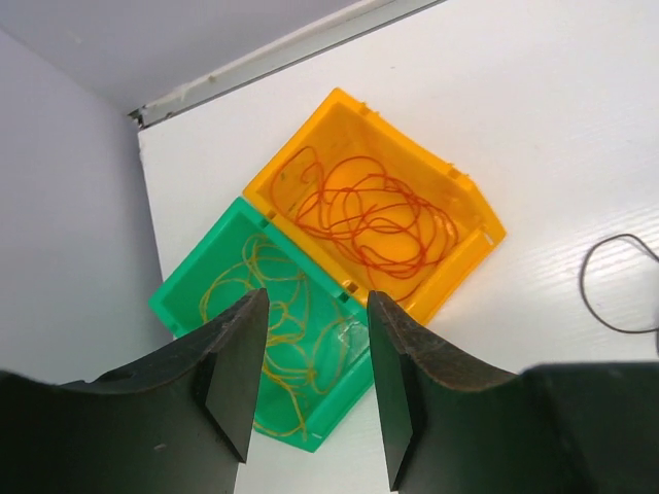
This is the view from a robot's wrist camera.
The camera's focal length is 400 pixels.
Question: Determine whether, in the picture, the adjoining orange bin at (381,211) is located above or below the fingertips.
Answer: above

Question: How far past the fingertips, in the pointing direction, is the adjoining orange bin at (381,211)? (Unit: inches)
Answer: 7.3 inches

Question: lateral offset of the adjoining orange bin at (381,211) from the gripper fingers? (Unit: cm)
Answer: 5.2 centimetres right

